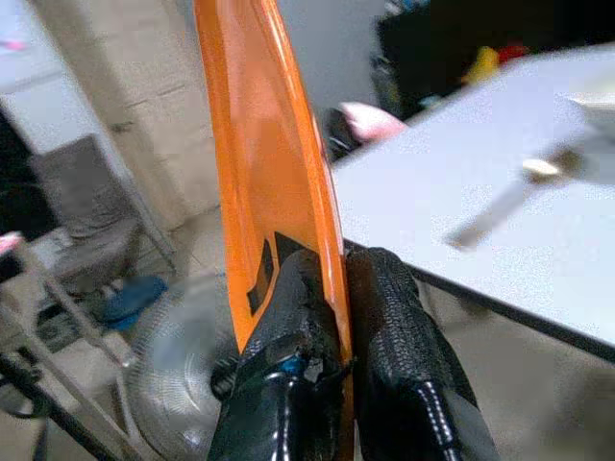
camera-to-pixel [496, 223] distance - 0.368 meters
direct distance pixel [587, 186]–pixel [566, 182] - 0.019 meters
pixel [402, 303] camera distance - 0.068 meters
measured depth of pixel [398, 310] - 0.067 meters
